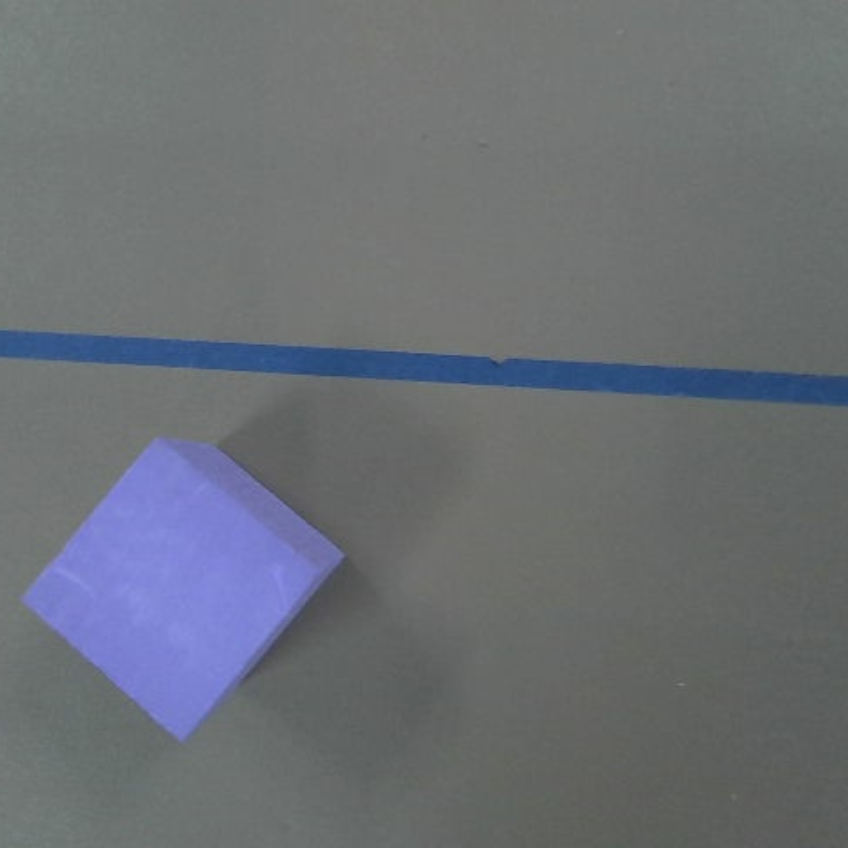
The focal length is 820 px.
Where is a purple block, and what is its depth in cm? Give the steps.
Pixel: (189, 566)
Edge pixels: (95, 508), (265, 649)
Apparent span = √((265 - 95)² + (649 - 508)²) = 221 px
Real span ≈ 6.1 cm
Distance = focal length · real span / apparent span = 820 · 6.1 / 221 = 22.6 cm
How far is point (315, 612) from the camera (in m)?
0.281
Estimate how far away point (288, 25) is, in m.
0.295
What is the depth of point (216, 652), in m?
0.223
